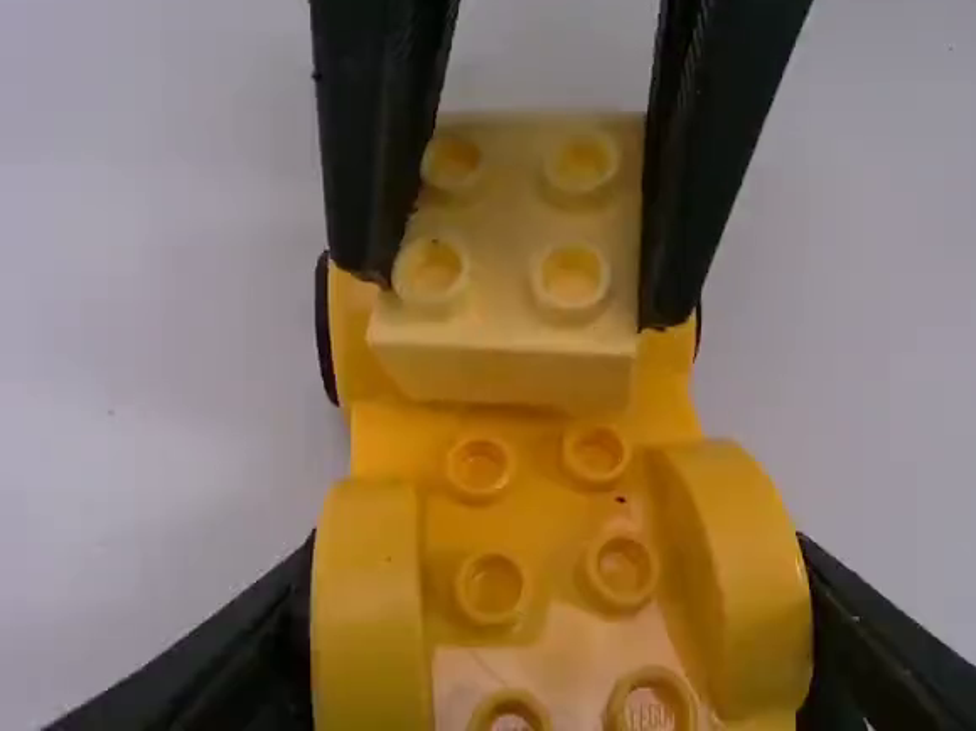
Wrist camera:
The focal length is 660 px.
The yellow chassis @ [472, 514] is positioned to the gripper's left.
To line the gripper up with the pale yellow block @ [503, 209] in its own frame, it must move 5 cm up.
